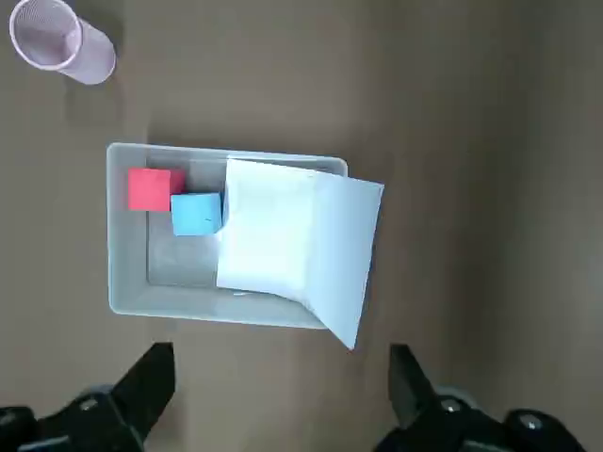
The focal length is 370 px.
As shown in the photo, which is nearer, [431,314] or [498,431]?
[498,431]

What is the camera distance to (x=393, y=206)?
1.956 feet

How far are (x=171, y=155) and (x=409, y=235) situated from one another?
1.333 feet

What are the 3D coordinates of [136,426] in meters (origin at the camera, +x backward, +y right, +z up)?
(-0.110, -0.051, -0.059)

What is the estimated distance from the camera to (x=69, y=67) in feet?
1.60

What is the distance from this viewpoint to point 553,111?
1.867ft

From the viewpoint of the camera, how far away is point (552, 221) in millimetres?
597

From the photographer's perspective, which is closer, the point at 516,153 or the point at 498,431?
the point at 498,431

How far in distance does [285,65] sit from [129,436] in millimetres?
572

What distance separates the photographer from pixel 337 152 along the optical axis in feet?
1.92

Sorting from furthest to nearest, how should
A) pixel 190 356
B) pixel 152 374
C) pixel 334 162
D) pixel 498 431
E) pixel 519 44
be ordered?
pixel 190 356, pixel 519 44, pixel 334 162, pixel 152 374, pixel 498 431

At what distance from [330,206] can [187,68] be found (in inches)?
12.23

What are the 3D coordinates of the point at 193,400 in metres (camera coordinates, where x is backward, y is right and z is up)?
(-0.655, -0.197, -0.306)

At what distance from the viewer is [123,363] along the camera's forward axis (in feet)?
2.12

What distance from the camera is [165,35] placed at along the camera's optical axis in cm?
55.8

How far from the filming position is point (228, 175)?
1.931 ft

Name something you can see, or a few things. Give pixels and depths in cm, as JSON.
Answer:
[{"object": "bin", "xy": [128, 273], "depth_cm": 55.5}]

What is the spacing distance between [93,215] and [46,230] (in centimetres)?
8.7
